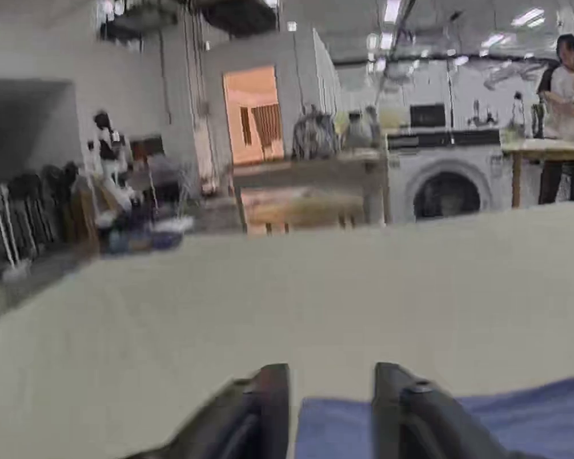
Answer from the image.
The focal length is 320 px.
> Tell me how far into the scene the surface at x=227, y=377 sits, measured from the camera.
Estimated at 0.44 m.
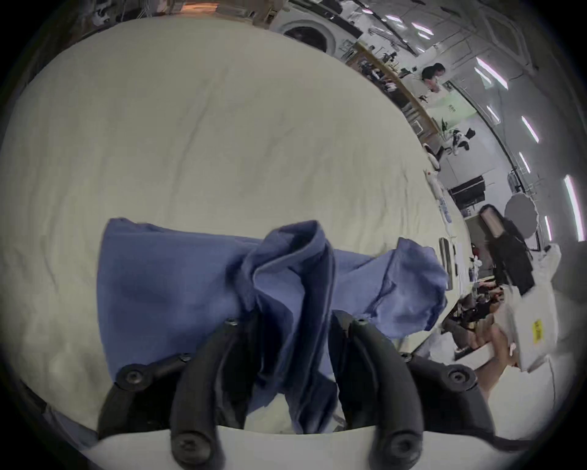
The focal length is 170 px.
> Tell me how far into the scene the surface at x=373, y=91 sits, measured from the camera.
Estimated at 0.60 m.
